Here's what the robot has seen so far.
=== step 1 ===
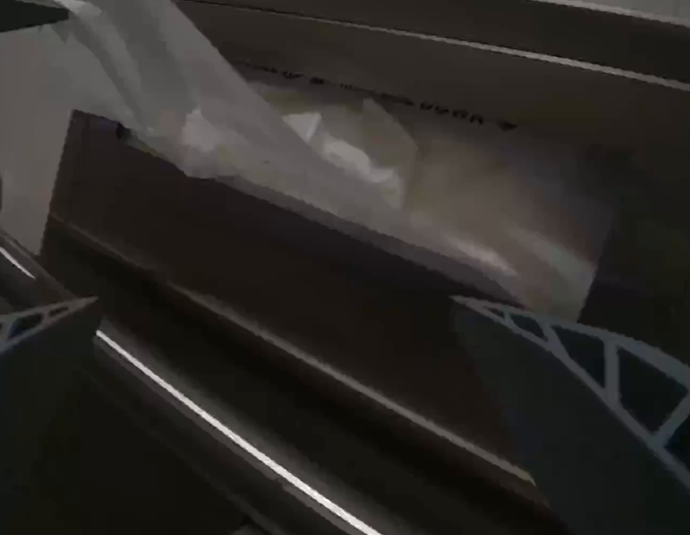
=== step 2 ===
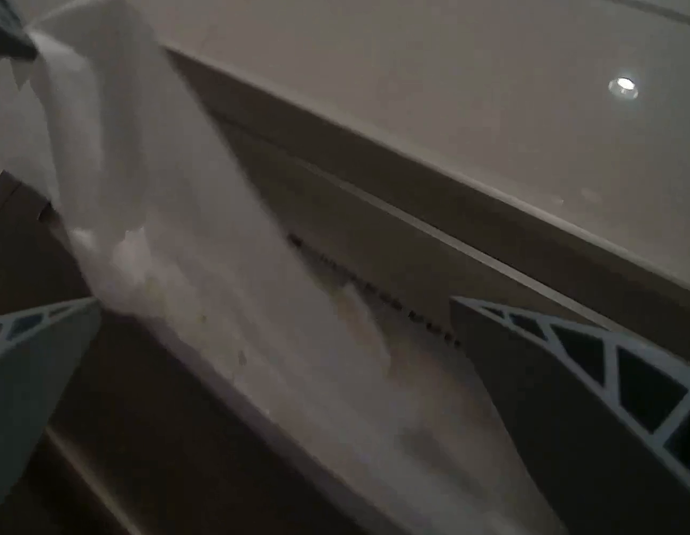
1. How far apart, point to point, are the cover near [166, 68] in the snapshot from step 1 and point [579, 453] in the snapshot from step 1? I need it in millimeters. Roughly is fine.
around 236 mm
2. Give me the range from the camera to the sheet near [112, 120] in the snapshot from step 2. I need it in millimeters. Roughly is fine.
around 183 mm
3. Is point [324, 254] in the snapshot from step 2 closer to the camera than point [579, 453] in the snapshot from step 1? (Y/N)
N
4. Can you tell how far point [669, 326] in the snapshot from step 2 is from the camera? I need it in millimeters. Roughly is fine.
around 187 mm
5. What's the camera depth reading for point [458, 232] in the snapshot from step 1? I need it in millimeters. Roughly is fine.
around 260 mm
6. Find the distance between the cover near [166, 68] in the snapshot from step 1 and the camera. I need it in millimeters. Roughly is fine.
around 238 mm
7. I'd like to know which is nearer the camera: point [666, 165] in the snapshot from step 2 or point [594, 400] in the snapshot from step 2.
point [594, 400] in the snapshot from step 2
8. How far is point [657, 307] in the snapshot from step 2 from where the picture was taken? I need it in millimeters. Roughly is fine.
around 190 mm
